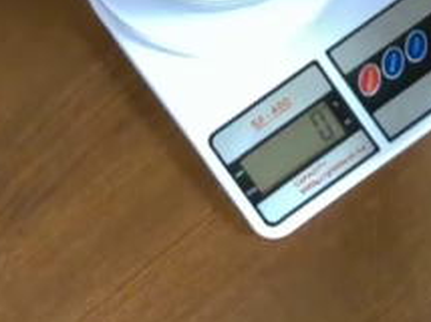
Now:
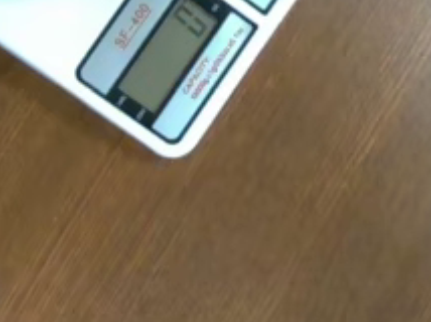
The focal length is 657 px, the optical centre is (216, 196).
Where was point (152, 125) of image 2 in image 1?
[257, 204]
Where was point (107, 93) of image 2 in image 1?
[229, 163]
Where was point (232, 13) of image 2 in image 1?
[361, 130]
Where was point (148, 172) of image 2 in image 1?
[239, 241]
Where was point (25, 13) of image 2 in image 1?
[183, 72]
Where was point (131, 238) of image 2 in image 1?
[204, 293]
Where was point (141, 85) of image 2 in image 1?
[261, 166]
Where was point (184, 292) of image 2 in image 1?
out of view
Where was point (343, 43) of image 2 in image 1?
out of view
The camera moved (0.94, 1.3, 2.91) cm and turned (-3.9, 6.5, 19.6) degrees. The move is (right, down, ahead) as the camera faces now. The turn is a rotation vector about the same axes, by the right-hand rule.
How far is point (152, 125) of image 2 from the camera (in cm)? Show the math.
Match in image 1: (257, 204)
Lens distortion: small
Without the rotation = (257, 204) rotated by (3.9, -6.5, -19.6) degrees = (177, 158)
Shift in y = 158 - 125 = 33 px
Pixels from centre = 158 - 196 = -38 px
Depth = (focal length * move down - pixels from centre * move ahead) / shift = (657 * 1.3 - (-38) * 2.91) / 33 = (854.1 - (-110.58)) / 33 = 964.68 / 33 = 29.2 cm
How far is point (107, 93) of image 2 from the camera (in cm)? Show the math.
Match in image 1: (229, 163)
Lens distortion: small
Without the rotation = (229, 163) rotated by (3.9, -6.5, -19.6) degrees = (136, 129)
Shift in y = 129 - 93 = 36 px
Pixels from centre = 129 - 196 = -67 px
Depth = (focal length * move down - pixels from centre * move ahead) / shift = (657 * 1.3 - (-67) * 2.91) / 36 = (854.1 - (-194.97)) / 36 = 1049.07 / 36 = 29.1 cm
